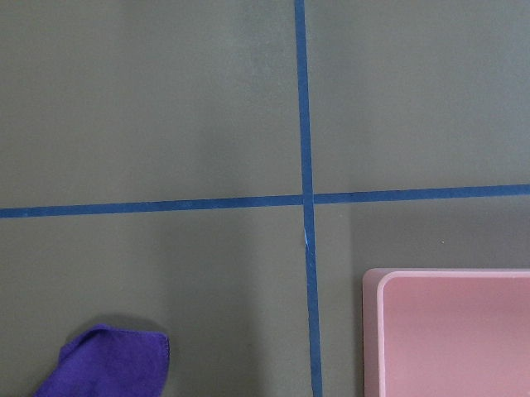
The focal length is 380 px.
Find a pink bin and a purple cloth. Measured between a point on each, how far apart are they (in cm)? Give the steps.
Pink bin: at (448, 331), depth ≈ 35.9 cm
Purple cloth: at (109, 361), depth ≈ 38.0 cm
Offset across the image ≈ 32.9 cm
Depth offset = 38.0 - 35.9 = 2.1 cm
Straight-line distance = sqrt(offset across the image^2 + depth offset^2) = sqrt(32.9^2 + 2.1^2) = 33.0 cm
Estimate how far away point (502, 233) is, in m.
0.368
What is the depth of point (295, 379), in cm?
37.0
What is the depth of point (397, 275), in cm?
27.0
